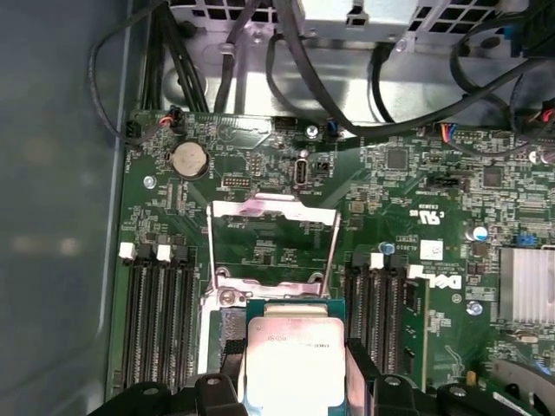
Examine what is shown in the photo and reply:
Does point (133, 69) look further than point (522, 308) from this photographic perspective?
Yes

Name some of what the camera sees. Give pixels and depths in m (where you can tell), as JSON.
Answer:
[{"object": "finned heatsink", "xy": [528, 281], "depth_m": 0.189}, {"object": "cpu cover", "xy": [273, 209]}, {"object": "coin battery", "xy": [189, 158], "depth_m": 0.199}]

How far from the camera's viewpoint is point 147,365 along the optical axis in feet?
0.641

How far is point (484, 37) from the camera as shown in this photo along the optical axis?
21.8cm

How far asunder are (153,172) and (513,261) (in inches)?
8.39

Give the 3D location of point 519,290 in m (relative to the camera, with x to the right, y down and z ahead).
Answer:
(0.136, 0.044, 0.189)

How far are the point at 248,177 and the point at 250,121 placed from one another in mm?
34

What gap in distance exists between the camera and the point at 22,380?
13.3 centimetres

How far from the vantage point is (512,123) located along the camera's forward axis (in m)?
0.200

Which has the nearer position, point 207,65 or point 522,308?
point 522,308

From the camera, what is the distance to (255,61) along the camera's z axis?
0.224m

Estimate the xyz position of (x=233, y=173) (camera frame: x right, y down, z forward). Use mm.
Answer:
(-25, -22, 205)

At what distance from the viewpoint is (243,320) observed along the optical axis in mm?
194

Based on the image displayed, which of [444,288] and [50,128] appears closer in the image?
[50,128]

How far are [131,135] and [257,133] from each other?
0.073m

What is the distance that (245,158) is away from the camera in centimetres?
20.5

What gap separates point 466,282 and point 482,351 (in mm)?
40

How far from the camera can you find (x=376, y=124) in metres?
0.215
